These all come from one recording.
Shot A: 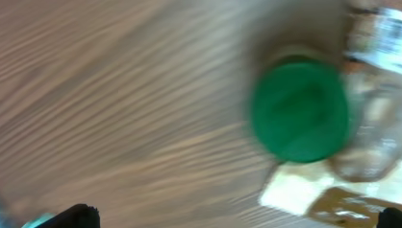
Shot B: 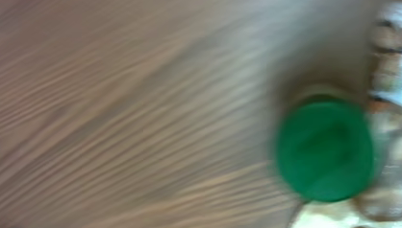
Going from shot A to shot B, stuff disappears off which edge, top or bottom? bottom
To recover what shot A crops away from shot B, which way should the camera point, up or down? up
